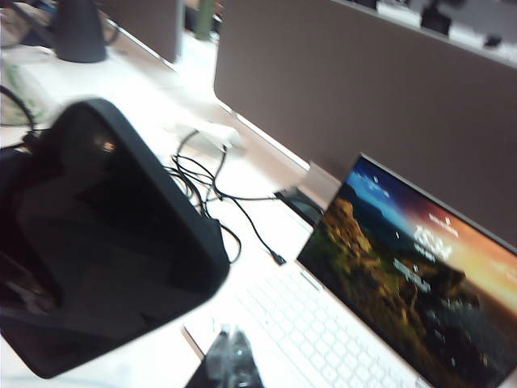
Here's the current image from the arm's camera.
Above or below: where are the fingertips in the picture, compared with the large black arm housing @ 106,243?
below
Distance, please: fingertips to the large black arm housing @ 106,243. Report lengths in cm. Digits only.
7
